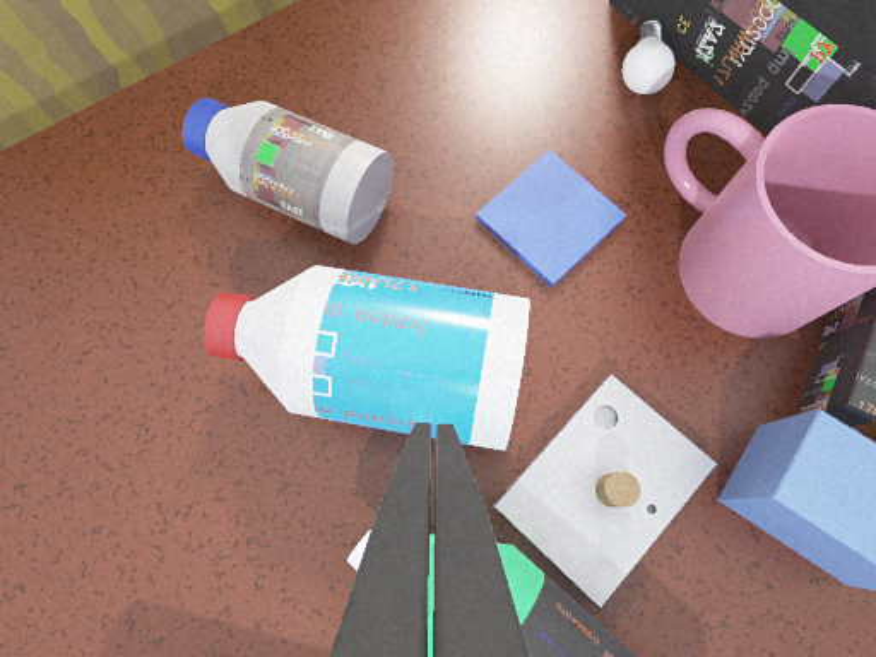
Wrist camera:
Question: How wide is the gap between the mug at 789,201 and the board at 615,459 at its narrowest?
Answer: ~5.9cm

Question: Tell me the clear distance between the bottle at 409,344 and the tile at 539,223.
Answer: ~3.2cm

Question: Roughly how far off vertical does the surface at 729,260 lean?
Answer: ~0 degrees

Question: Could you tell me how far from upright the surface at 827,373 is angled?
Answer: ~0 degrees

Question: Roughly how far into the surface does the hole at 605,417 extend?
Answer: ~0.5cm

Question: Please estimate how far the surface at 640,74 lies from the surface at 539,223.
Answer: ~9.9cm

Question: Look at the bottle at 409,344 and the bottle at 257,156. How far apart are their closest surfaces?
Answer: ~2.2cm

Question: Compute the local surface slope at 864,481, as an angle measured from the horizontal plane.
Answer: ~0 degrees

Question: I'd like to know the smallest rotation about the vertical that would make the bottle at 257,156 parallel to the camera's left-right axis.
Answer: ~26 degrees

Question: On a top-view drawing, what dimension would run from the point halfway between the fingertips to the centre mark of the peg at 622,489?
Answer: ~7.6cm

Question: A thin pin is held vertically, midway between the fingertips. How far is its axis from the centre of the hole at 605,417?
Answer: ~7.9cm

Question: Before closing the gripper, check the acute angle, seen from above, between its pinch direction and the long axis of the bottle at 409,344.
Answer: ~9 degrees

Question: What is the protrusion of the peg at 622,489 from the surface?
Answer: ~1.9cm

